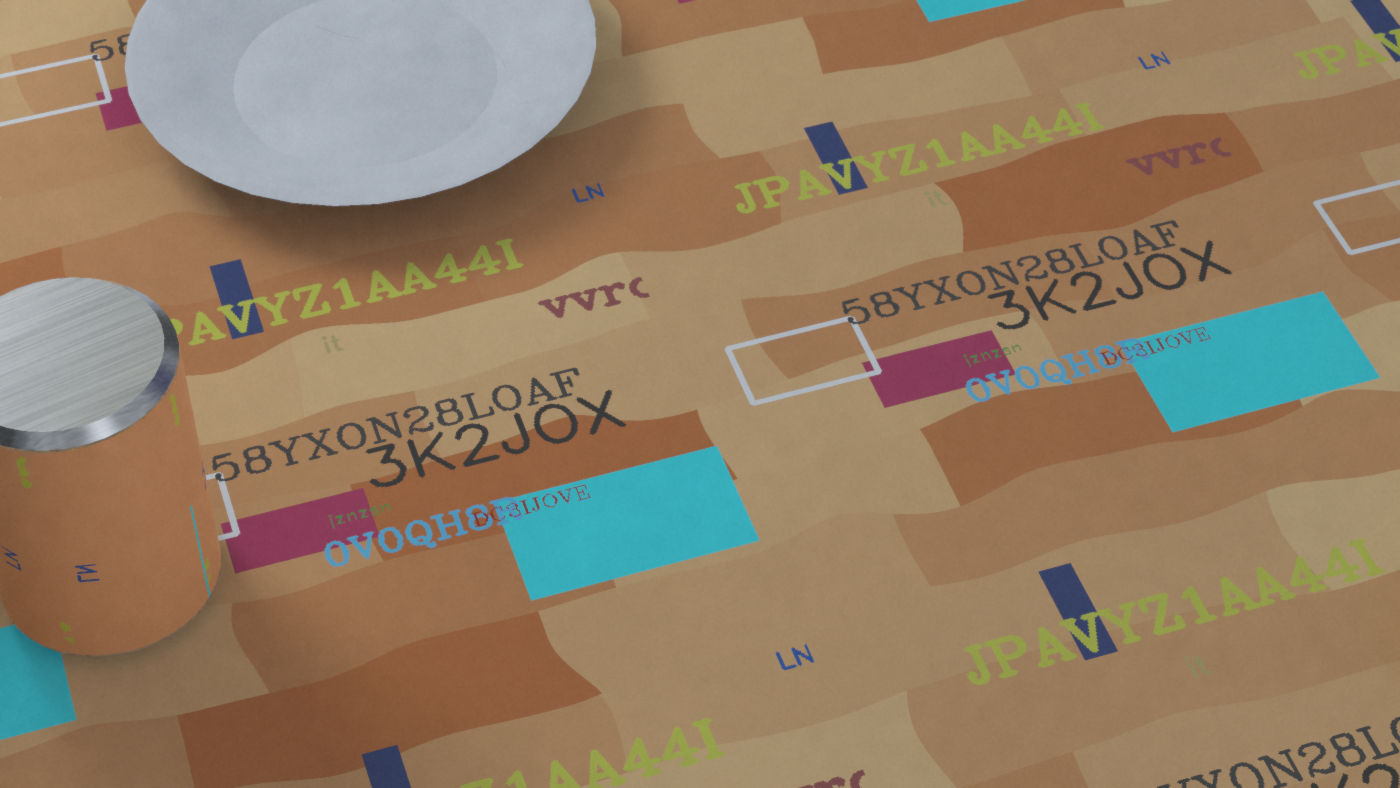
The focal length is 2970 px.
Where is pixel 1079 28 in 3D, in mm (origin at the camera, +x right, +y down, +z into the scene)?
(152, -146, 1190)

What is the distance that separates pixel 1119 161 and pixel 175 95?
0.364m

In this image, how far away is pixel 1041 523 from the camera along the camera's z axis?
1015 mm

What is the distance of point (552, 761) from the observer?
0.950 m

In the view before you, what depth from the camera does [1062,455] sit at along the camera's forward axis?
103.6 cm

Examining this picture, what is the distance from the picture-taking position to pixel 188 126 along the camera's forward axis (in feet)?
3.719

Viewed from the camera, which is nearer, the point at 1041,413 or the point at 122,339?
the point at 122,339

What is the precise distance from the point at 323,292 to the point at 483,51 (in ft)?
0.459

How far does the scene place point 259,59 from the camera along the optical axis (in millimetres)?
1176

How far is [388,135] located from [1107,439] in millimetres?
305

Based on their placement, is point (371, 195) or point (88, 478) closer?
point (88, 478)

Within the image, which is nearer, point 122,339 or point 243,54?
point 122,339

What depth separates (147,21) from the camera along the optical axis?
3.828 ft

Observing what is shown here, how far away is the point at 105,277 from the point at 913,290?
0.299 m

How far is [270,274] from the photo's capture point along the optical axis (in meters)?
1.100

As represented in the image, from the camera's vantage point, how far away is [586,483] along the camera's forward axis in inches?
40.52

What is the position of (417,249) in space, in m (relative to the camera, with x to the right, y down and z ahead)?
(-0.105, -0.054, 1.108)
